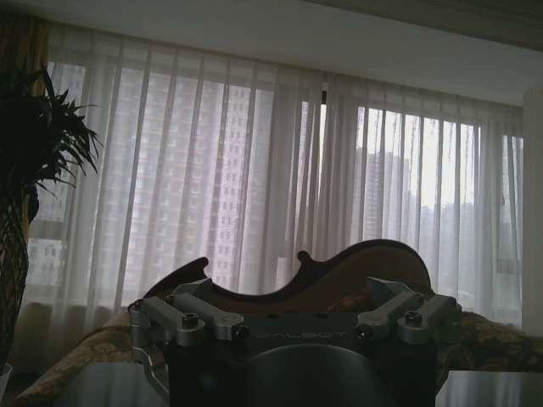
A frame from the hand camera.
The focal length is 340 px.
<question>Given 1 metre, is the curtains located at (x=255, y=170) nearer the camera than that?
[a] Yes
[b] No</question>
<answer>[b]</answer>
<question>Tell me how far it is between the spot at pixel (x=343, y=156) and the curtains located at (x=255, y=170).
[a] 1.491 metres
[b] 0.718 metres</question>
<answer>[b]</answer>
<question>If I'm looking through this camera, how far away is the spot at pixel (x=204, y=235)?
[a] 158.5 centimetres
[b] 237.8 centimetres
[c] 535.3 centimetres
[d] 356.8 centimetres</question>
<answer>[b]</answer>
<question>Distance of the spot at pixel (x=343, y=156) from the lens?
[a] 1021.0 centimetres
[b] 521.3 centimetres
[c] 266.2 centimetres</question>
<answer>[c]</answer>
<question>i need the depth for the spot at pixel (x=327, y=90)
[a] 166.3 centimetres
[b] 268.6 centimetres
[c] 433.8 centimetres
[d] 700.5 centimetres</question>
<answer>[b]</answer>
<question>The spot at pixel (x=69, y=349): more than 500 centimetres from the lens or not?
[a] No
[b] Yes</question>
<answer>[a]</answer>
